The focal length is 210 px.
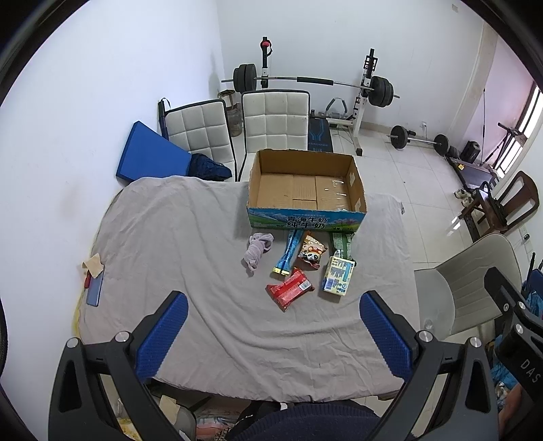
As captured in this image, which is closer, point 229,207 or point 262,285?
point 262,285

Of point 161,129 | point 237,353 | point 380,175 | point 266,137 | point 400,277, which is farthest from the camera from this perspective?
point 380,175

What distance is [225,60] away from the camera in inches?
56.09

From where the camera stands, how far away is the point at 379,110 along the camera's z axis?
5.473 ft

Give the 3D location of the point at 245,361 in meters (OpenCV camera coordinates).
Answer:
(-0.063, 0.291, 0.381)

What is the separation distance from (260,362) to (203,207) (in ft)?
1.48

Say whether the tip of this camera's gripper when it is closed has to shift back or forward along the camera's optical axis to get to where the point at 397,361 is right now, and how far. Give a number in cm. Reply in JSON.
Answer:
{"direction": "back", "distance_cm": 6.2}

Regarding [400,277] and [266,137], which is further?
[266,137]

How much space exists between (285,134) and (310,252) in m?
0.83

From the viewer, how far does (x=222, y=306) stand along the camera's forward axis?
0.45 meters

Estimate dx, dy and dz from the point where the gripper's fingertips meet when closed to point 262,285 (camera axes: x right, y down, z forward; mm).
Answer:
(-28, 104, 351)

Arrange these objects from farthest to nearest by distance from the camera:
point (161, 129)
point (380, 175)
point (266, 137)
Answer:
point (380, 175)
point (266, 137)
point (161, 129)

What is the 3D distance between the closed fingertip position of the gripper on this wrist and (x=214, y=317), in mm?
374

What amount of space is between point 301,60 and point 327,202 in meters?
1.56

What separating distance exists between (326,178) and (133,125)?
797 mm

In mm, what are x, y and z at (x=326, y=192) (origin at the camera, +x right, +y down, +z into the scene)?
(162, -107, 634)

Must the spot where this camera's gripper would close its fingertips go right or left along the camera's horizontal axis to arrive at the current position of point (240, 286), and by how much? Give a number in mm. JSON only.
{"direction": "left", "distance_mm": 81}

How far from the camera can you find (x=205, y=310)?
44.0 cm

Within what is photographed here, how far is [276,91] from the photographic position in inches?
35.98

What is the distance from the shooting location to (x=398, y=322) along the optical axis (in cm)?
8.1

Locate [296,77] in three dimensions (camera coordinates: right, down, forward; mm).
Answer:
(177, -1211, 1370)

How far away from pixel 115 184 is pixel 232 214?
486 mm

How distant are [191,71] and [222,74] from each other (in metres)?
0.64

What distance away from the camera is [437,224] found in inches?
51.69

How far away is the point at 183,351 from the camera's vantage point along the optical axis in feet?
1.25

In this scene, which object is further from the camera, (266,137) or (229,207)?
(266,137)

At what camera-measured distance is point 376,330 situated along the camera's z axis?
3.72 inches
